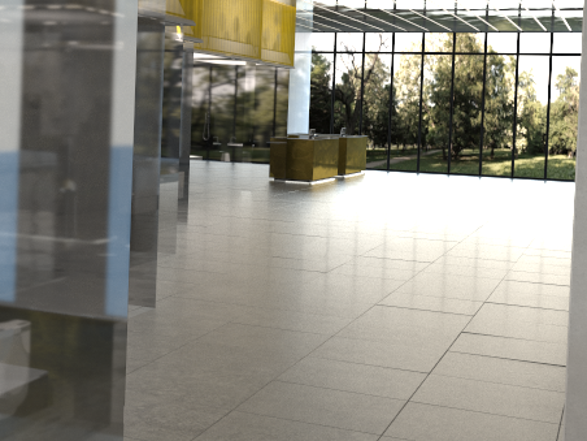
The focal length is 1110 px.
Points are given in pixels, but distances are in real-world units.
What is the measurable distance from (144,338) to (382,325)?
3.15 metres

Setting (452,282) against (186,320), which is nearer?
(186,320)

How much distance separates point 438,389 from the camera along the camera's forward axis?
35.8 feet

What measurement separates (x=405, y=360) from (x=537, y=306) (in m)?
4.59

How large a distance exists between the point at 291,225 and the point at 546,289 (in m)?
7.87

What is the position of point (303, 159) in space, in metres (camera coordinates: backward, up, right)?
(-39.07, 2.10, 0.26)

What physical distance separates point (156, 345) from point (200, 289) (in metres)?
3.75

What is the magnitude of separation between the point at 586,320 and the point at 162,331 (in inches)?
189

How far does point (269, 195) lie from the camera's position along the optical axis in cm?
3261

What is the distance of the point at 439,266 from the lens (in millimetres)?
19603

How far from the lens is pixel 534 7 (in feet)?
120

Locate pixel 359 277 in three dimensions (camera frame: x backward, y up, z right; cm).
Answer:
(-1763, -85, 91)

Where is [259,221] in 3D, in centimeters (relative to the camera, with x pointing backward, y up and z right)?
(-2510, -2, -80)

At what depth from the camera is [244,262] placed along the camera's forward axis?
18501mm

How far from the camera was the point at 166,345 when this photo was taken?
11775 millimetres

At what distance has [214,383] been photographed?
10.4m

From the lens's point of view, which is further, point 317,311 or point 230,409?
point 317,311

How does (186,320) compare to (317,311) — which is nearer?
(186,320)

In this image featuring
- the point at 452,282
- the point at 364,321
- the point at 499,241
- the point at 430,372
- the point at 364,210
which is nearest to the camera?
the point at 430,372

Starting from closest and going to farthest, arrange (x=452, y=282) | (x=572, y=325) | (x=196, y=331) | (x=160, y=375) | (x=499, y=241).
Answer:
(x=572, y=325)
(x=160, y=375)
(x=196, y=331)
(x=452, y=282)
(x=499, y=241)

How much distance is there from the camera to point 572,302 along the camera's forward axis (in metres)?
9.39

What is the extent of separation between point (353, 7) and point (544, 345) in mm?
25414

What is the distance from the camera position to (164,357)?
11.2 meters
